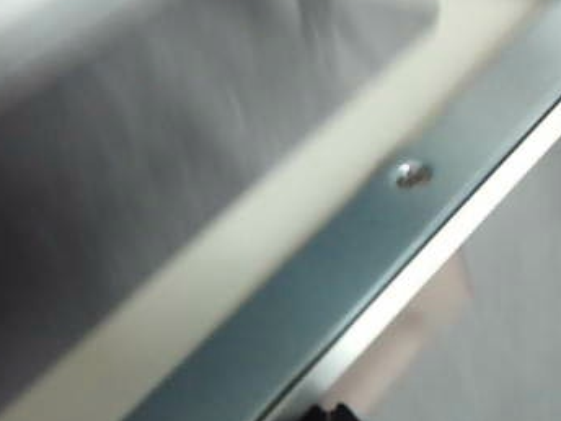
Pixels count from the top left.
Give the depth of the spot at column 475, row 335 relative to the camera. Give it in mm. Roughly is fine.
278 millimetres
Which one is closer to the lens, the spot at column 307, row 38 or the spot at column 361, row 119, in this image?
the spot at column 361, row 119
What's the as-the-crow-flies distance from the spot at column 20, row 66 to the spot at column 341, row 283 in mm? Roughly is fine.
189 millimetres
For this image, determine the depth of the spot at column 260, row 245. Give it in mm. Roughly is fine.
136 millimetres
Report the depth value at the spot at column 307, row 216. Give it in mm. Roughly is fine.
137 millimetres
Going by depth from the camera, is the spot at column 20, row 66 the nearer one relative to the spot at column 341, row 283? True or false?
false
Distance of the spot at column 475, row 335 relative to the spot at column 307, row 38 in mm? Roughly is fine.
135 millimetres
